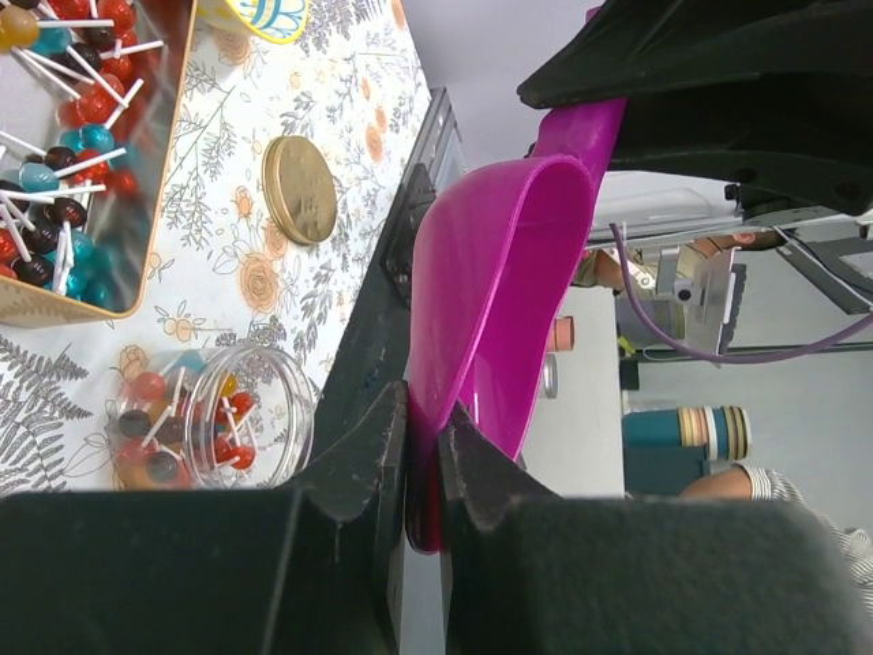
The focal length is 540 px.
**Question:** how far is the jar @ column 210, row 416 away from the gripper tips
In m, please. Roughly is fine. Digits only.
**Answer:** 0.17

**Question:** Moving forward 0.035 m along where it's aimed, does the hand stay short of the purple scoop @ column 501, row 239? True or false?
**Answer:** false

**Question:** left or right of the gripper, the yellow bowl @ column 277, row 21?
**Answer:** left

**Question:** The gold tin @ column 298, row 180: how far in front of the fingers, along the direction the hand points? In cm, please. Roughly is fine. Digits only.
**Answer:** 26

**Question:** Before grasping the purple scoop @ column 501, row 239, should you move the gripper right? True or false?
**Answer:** true

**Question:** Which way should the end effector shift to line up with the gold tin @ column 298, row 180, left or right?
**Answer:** left

